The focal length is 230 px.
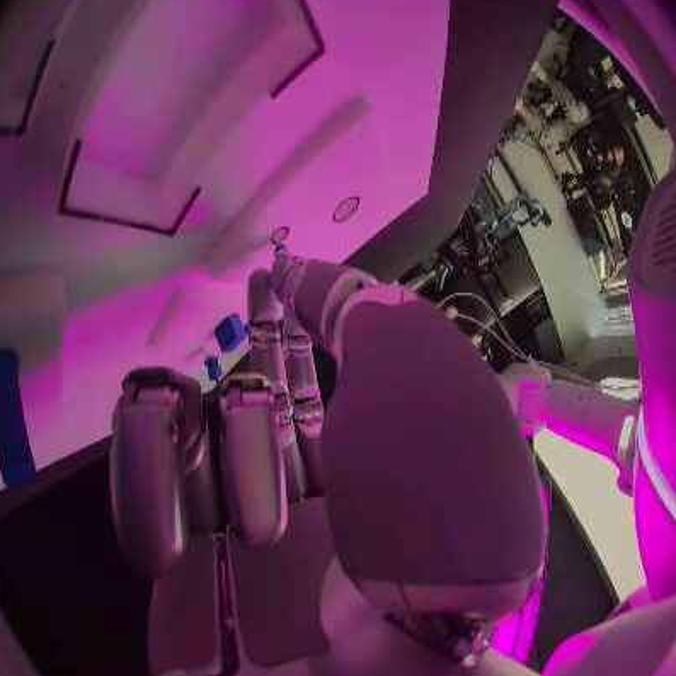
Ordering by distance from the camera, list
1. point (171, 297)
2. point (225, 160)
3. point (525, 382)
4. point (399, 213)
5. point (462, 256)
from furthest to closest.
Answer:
point (462, 256)
point (525, 382)
point (399, 213)
point (171, 297)
point (225, 160)

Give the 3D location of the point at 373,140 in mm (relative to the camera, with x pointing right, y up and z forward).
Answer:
(20, 91, 113)

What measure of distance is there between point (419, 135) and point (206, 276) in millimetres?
157

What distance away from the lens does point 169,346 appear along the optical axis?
14.9 cm

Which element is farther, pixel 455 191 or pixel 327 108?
pixel 455 191

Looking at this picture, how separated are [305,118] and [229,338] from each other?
136mm

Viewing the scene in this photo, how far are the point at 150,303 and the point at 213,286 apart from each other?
0.041 m

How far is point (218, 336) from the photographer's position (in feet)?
0.565

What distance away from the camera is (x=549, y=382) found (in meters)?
0.339

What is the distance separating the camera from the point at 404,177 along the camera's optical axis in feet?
0.563

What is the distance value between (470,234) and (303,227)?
0.577 m

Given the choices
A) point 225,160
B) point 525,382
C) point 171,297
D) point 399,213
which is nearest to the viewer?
point 225,160

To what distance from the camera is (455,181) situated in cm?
24.5

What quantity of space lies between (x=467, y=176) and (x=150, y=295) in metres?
0.346

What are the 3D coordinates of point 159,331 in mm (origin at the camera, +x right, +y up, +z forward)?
(-120, 6, 127)

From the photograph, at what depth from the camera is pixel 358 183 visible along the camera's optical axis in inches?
5.49

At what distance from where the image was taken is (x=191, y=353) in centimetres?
18.3

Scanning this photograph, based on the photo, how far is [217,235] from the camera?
0.342 ft

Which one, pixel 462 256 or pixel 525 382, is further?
pixel 462 256

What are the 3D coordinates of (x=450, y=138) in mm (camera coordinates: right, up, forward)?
(92, 136, 153)

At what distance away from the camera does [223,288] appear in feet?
0.476

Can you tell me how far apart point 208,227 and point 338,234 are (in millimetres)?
109

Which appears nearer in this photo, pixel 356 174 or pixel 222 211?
pixel 222 211
